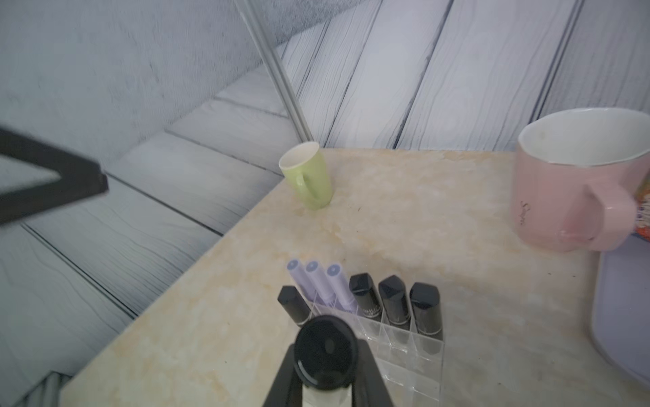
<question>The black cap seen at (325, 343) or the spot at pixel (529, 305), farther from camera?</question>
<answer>The spot at pixel (529, 305).</answer>
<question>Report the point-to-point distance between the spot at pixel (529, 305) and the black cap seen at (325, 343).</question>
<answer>0.236 meters.</answer>
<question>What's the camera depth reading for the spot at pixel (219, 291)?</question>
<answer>0.388 meters.</answer>
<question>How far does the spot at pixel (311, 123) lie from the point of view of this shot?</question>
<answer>0.618 meters.</answer>
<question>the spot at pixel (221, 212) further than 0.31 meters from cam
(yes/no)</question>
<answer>Yes.</answer>
